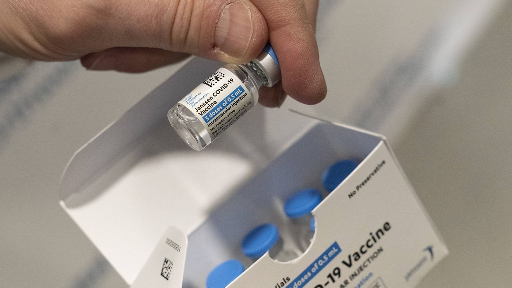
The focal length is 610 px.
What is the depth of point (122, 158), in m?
0.218
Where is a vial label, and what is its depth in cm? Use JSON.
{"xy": [219, 101], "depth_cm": 18.3}
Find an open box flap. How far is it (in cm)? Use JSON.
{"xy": [164, 170], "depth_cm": 21.9}
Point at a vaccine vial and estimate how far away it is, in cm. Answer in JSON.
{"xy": [223, 98], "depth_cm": 18.3}
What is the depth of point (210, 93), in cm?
18.2
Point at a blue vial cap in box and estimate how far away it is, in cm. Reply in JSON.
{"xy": [338, 173], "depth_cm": 21.7}
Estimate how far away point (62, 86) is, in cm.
26.5
